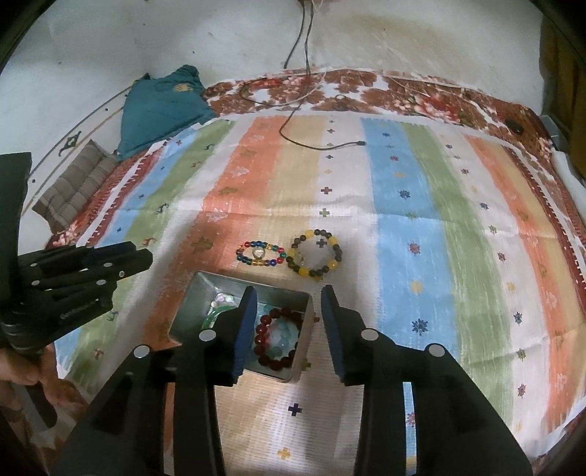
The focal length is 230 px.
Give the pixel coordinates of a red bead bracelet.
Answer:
(273, 339)

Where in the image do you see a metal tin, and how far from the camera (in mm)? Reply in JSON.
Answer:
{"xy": [192, 293], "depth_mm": 238}

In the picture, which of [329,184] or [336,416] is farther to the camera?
[329,184]

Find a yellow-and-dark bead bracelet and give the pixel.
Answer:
(315,255)

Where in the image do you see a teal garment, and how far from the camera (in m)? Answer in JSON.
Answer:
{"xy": [161, 103], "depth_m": 0.663}

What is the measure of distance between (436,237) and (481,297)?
0.120m

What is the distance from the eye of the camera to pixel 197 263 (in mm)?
324

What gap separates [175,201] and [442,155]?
2.030 ft

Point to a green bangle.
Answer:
(214, 315)

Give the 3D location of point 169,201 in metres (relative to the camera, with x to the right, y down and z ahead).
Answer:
(-0.262, -0.082, 0.427)

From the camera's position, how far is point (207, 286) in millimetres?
260

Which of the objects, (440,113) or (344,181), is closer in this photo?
(344,181)

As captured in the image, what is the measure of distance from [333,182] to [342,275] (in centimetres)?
18.7

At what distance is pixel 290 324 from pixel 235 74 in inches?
41.97

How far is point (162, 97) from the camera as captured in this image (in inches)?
26.79

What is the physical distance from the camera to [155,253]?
0.350m

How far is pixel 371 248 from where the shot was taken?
305mm

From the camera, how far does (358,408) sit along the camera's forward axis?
183mm

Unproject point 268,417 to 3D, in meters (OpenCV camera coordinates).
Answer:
(-0.026, 0.194, 0.187)

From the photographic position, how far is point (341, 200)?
14.46 inches

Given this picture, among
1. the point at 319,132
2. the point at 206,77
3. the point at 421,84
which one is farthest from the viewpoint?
the point at 206,77

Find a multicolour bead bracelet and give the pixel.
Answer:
(261, 253)

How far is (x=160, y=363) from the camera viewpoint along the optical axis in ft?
0.209
